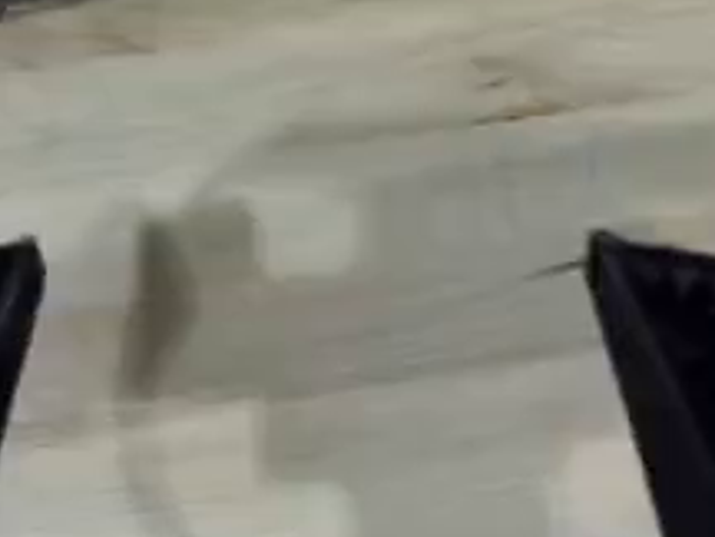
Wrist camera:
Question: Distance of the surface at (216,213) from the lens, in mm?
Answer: 451 mm

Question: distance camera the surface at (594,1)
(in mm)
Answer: 468 mm

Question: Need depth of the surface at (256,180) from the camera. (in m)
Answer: 0.452 m

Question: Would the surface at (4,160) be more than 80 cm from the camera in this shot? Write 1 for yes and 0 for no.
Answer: 0

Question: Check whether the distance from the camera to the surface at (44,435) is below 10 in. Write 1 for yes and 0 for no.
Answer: 0

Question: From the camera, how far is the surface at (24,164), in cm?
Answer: 44.2 cm

